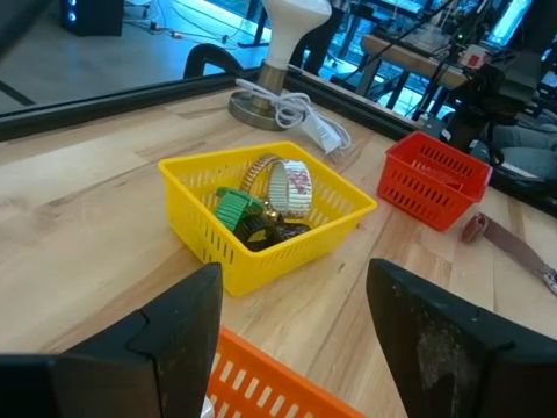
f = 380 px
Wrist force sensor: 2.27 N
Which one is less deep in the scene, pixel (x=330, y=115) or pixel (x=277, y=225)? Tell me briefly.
Pixel (x=277, y=225), it seems.

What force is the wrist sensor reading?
The wrist force sensor reads 2.27 N.

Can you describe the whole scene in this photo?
A gripper with two dark fingers is held over a wooden tabletop with yellow, red and orange plastic baskets on it. The yellow basket holds several bracelet-like bands, and a brown strap lies near the red one. Behind them are a white lamp-like object with a metal base, a bundled white cable, and a cluttered workspace.

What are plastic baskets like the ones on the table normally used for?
They are normally used for holding and sorting small items.

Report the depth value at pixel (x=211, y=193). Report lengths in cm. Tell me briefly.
I'd say 32.4 cm.

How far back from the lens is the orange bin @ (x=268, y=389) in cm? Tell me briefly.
16.9 cm or so.

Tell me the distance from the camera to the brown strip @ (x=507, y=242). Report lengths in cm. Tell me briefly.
The depth is 45.3 cm.

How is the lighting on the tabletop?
Bright and fairly even

